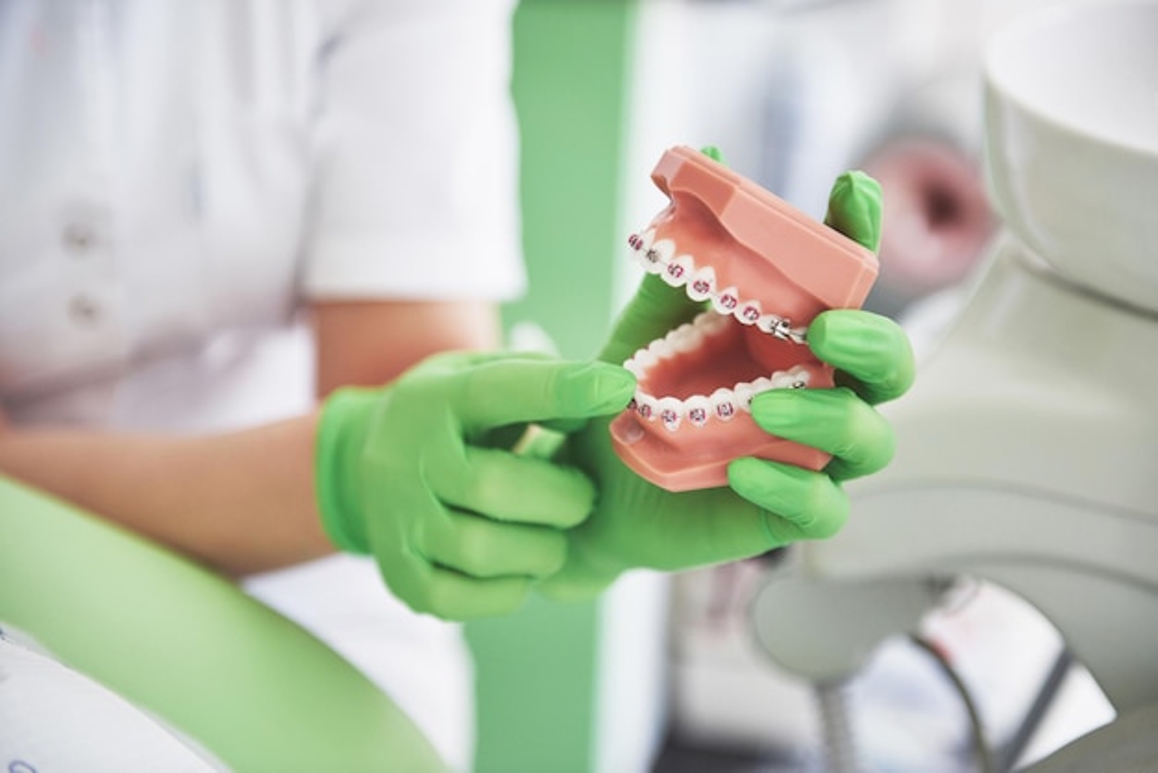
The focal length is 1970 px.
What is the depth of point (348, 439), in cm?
84.3
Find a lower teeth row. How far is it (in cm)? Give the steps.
Pixel: (713, 402)
Edge pixels: (640, 417), (807, 380)
Size in pixels = √((807 - 640)² + (417 - 380)²) = 171 px
Actual size ≈ 5.7 cm
Distance from the camera = focal length · actual size / size in pixels = 1970 · 5.7 / 171 = 65.7 cm
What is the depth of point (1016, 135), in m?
0.69
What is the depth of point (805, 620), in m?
0.79
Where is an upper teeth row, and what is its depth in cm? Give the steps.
Pixel: (705, 285)
Edge pixels: (628, 239), (801, 343)
Size in pixels = √((801 - 628)² + (343 - 239)²) = 202 px
Actual size ≈ 6.6 cm
Distance from the camera = focal length · actual size / size in pixels = 1970 · 6.6 / 202 = 64.4 cm
